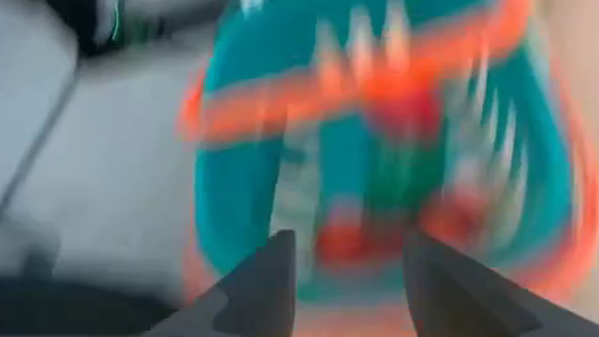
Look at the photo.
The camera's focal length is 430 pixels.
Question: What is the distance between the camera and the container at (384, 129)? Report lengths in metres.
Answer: About 0.258 metres.

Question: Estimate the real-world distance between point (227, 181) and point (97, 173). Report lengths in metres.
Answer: About 1.631 metres apart.

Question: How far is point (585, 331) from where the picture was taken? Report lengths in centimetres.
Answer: Approximately 5.6 centimetres.

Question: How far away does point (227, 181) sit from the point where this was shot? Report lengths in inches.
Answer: About 8.5 inches from the camera.

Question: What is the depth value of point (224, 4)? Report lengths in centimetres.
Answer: Depth: 44.8 centimetres.

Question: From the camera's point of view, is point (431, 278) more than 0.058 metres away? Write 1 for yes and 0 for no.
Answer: 1

